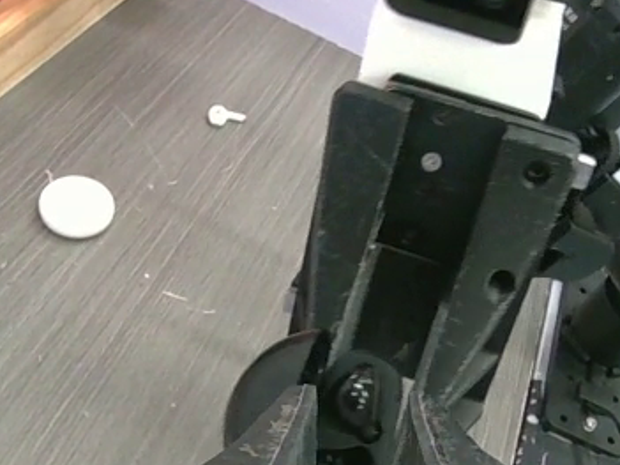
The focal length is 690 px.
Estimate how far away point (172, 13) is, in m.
0.663
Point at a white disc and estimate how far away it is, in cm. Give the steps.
Pixel: (75, 204)
Endpoints: (39, 206), (113, 206)
Span in pixels = 113 − 39 = 74 px
Physical span ≈ 4.8 cm
Distance from the camera = focal length × physical span / span in pixels = 690 × 4.8 / 74 = 44.8 cm
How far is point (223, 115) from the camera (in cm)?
59.8
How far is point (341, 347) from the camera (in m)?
0.196
